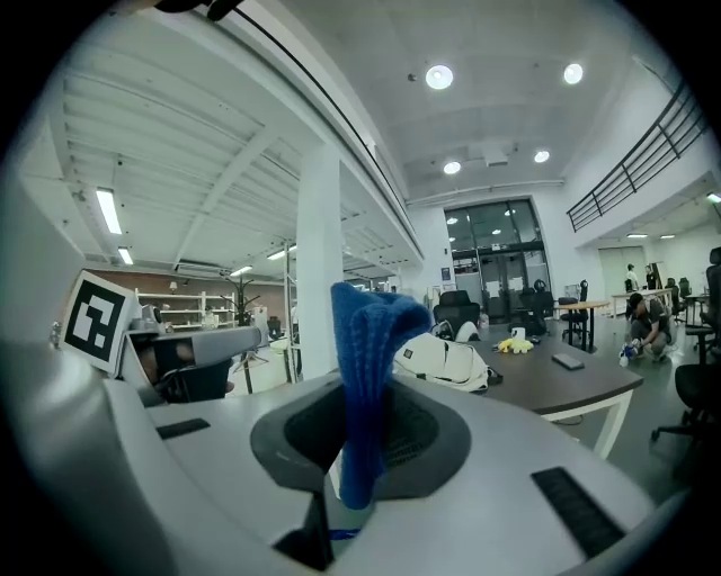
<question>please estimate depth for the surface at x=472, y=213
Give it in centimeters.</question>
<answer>542.3 cm.</answer>
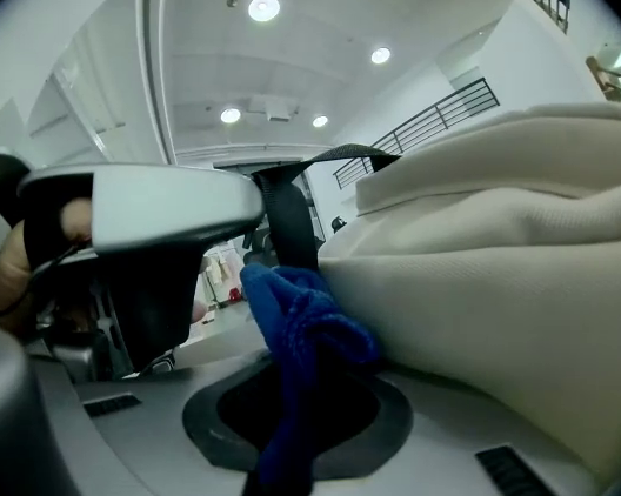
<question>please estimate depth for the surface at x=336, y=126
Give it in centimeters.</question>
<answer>625.1 cm.</answer>
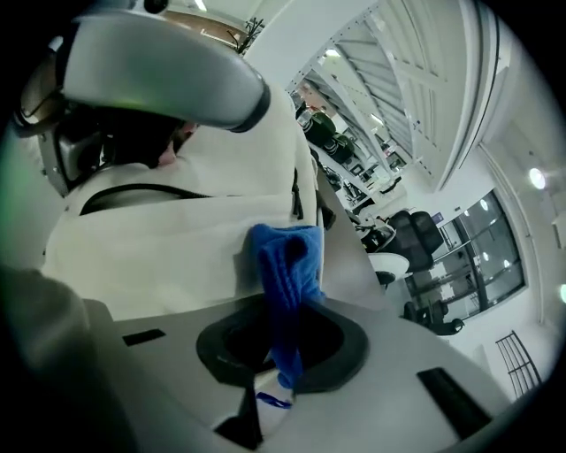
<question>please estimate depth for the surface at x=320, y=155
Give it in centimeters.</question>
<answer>103.3 cm.</answer>
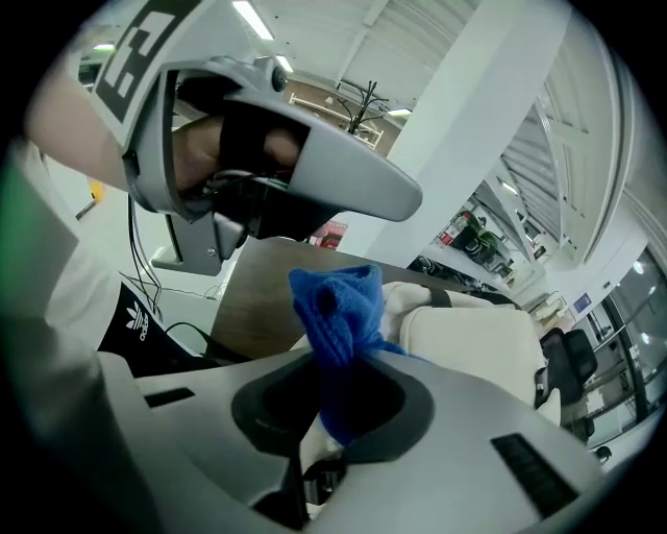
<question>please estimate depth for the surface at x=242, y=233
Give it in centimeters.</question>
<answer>10.0 cm.</answer>
